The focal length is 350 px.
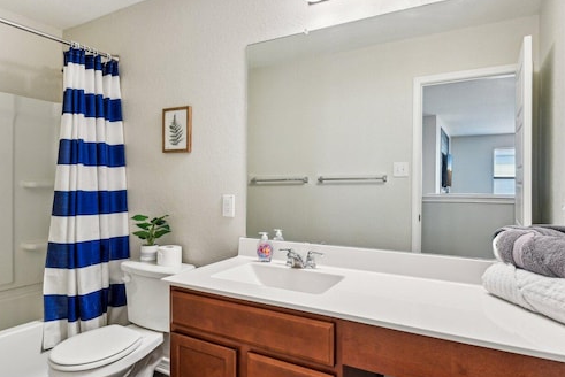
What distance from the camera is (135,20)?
7.68 ft

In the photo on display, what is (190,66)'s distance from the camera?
2.10m

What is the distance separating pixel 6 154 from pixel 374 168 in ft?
7.91

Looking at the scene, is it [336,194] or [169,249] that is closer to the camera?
[336,194]

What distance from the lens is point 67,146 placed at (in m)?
2.07

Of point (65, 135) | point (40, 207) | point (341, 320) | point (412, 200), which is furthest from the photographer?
point (40, 207)

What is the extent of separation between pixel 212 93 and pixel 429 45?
117cm

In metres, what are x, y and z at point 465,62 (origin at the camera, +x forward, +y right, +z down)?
(1.36, 0.73, -0.50)

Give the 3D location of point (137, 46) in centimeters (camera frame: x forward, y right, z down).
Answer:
(234, -95, -94)

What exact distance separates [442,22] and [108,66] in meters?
2.00

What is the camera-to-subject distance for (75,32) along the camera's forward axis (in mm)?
2686

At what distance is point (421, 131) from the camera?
146 centimetres

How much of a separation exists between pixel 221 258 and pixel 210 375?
0.75 meters

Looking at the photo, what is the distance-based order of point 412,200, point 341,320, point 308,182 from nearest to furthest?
1. point 341,320
2. point 412,200
3. point 308,182

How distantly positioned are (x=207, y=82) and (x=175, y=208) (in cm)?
78

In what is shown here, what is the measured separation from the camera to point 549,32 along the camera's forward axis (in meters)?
1.22

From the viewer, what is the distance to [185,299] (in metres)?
1.38

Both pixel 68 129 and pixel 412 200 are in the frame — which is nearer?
pixel 412 200

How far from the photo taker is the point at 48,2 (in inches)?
91.9

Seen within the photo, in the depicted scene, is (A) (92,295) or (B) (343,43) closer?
(B) (343,43)

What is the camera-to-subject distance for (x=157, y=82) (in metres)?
2.24

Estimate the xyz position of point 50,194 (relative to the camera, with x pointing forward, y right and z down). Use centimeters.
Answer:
(263, -170, 5)

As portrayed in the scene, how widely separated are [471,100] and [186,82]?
1.54m
